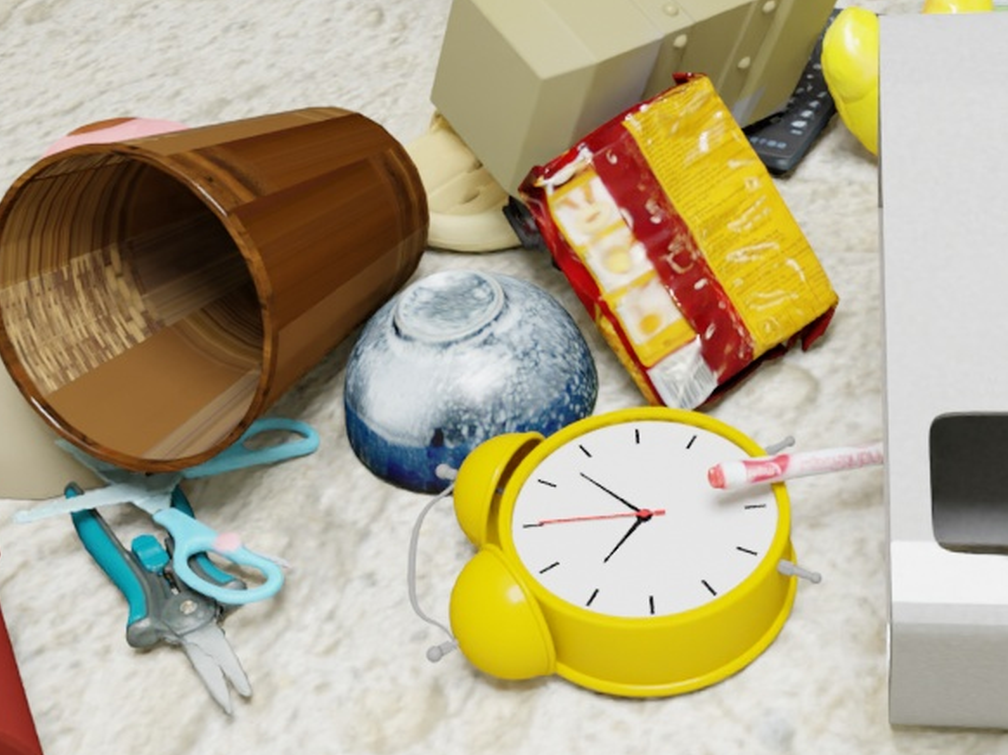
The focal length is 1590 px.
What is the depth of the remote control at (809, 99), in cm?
85.0
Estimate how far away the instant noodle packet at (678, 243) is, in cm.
68.0
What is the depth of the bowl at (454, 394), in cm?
69.2
